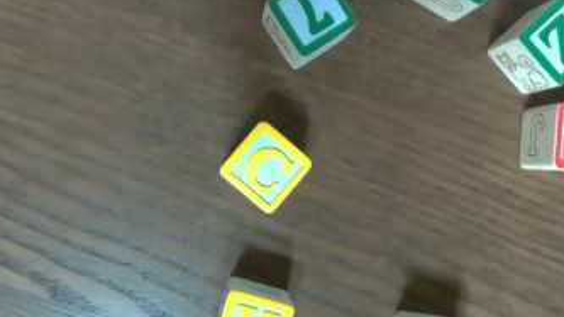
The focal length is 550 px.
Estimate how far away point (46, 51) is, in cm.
26.3
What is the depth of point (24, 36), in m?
0.26
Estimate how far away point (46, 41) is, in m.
0.26
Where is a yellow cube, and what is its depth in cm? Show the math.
Position in the image: (268, 165)
Edges: (243, 194), (288, 141)
Apparent size = √((288 − 243)² + (194 − 141)²) = 70 px
Actual size ≈ 3.0 cm
Distance = focal length × actual size / apparent size = 550 × 3.0 / 70 = 23.6 cm
